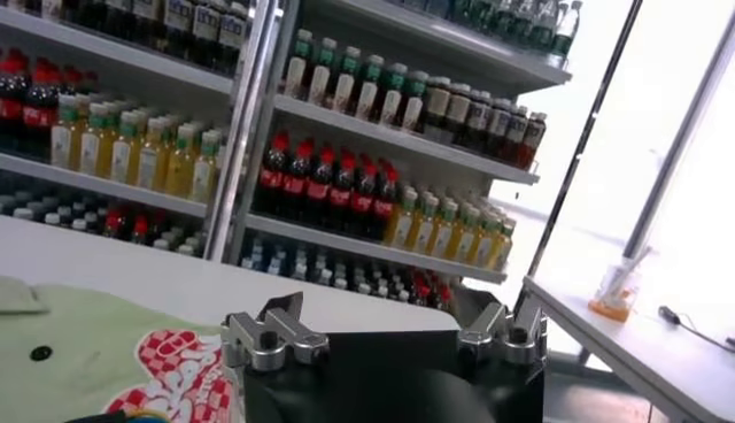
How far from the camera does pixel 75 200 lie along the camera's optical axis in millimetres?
1218

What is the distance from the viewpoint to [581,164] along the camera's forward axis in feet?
6.317

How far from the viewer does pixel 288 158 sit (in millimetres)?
1153

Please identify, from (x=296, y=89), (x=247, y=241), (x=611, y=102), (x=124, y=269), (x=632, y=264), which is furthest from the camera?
(x=611, y=102)

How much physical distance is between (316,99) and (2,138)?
83.7 cm

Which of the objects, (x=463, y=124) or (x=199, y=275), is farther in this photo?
(x=463, y=124)

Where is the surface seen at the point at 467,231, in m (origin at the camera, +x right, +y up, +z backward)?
(0.321, -0.061, -1.252)

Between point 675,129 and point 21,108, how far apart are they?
2.756m

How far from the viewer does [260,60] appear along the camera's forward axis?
0.933 m

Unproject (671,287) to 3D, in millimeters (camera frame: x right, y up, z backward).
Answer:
(1766, -440, -2194)

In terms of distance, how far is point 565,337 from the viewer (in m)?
2.212

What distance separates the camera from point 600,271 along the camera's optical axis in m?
2.153

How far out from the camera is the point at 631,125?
76.27 inches

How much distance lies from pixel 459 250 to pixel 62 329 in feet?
3.555

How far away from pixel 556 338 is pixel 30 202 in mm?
2489

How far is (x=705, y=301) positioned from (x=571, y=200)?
1.133m

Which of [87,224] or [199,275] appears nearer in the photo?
[199,275]

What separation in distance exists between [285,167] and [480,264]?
0.728 meters

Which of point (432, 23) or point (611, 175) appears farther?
point (611, 175)

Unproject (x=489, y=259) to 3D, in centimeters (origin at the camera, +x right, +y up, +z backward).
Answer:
(40.8, -15.8, -129.4)

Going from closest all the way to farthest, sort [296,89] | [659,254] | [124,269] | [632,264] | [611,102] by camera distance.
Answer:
[124,269]
[632,264]
[296,89]
[611,102]
[659,254]

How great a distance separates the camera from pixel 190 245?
3.818 ft

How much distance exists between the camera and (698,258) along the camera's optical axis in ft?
7.091
